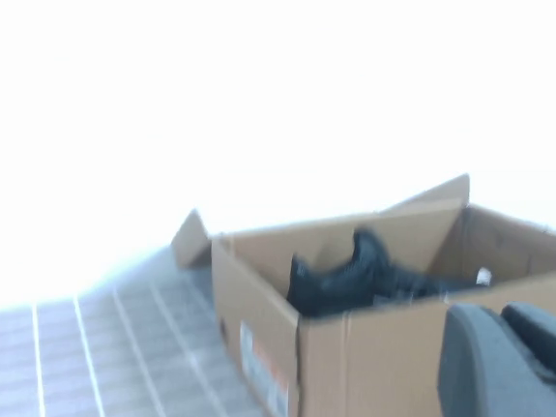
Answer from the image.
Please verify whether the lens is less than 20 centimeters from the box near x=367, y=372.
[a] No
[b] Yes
a
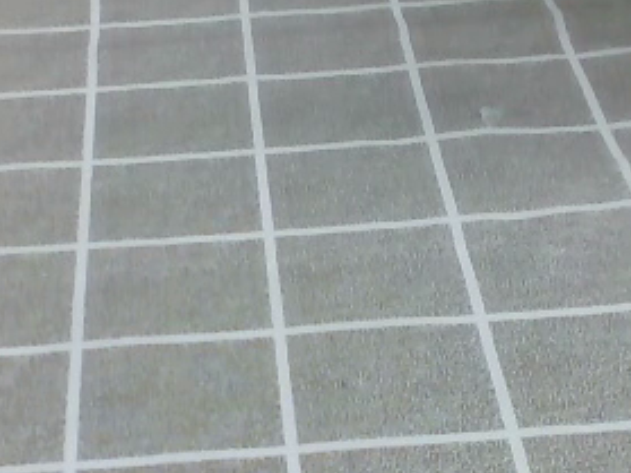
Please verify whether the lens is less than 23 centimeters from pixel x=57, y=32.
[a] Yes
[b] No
b
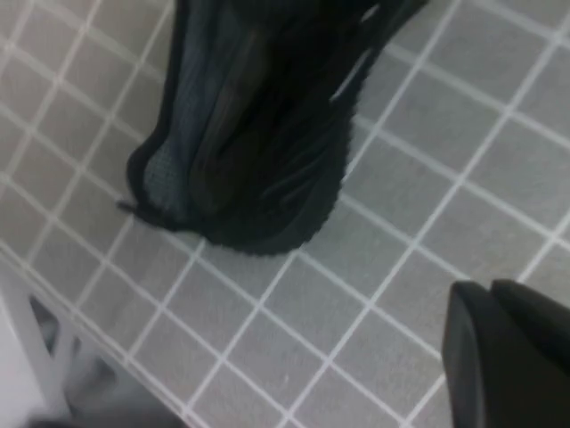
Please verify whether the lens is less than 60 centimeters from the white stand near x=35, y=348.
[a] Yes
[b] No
a
